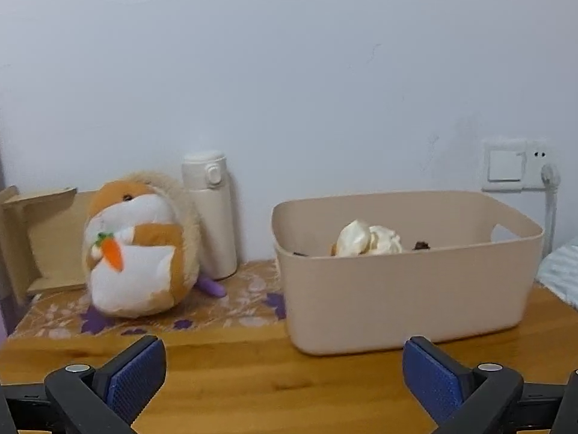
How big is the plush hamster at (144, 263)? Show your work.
Physical size ≈ 17.6 cm
Edge pixels: (132, 174), (151, 315)
Size in pixels = √((151 - 132)² + (315 - 174)²) = 142 px
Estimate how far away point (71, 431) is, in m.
0.075
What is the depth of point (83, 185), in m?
0.643
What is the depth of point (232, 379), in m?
0.425
